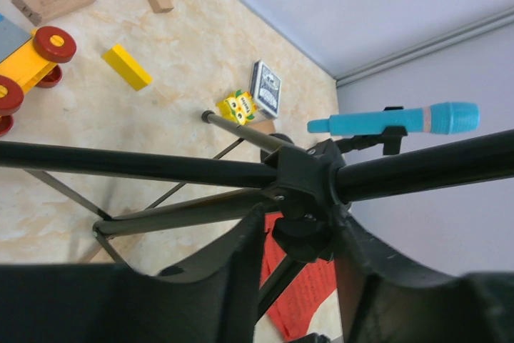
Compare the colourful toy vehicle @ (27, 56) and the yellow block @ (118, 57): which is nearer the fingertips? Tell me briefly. Go with the colourful toy vehicle.
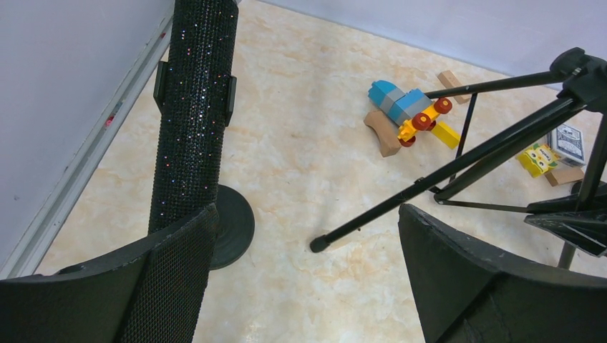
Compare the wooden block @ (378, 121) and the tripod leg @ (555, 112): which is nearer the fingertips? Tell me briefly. Go with the tripod leg.
